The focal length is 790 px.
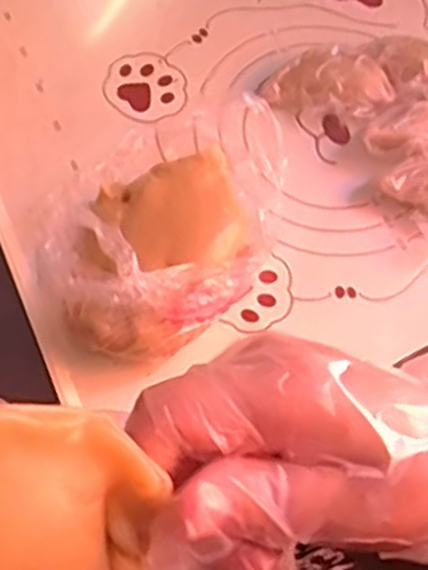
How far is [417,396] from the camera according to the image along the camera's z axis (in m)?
0.253

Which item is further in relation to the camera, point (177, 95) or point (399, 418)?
point (177, 95)

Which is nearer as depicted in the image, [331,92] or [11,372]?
[11,372]

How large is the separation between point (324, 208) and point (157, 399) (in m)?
0.600

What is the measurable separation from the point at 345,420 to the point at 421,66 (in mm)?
679

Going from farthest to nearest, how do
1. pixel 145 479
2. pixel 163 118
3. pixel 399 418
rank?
pixel 163 118 > pixel 399 418 > pixel 145 479

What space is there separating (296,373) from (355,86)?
636 millimetres

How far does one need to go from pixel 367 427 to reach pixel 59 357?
1.675 feet

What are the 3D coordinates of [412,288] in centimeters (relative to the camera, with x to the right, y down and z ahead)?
(18.8, 0.3, 76.6)

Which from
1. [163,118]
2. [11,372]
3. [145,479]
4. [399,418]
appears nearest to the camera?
[145,479]

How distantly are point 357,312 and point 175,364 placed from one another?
181mm

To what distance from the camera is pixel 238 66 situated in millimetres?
843

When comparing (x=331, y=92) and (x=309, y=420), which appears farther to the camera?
(x=331, y=92)

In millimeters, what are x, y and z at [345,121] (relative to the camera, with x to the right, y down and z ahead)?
(135, -169, 814)

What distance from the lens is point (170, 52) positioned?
0.838 metres

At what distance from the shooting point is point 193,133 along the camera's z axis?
799 millimetres

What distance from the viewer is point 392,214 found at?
795 mm

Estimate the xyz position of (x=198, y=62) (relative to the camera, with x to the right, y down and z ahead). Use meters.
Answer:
(-0.016, -0.240, 0.838)

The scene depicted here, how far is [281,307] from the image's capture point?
747 mm

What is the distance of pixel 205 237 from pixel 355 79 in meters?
0.257

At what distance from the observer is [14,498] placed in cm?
19.4

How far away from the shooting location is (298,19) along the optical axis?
2.922ft

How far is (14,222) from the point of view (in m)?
0.743
